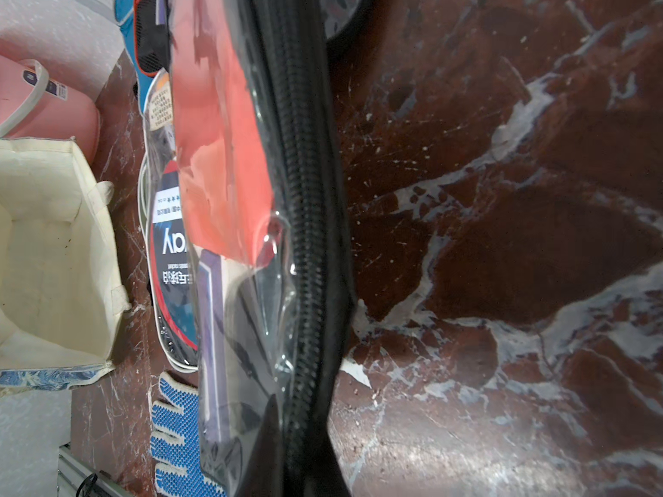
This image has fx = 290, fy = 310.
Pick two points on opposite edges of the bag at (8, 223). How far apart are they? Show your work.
Actual size ≈ 32.3 cm
Opposite edges: (1, 371), (13, 140)
Apparent size = √((13 - 1)² + (371 - 140)²) = 231 px
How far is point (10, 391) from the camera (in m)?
0.493
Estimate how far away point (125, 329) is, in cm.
45.4
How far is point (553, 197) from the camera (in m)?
0.135
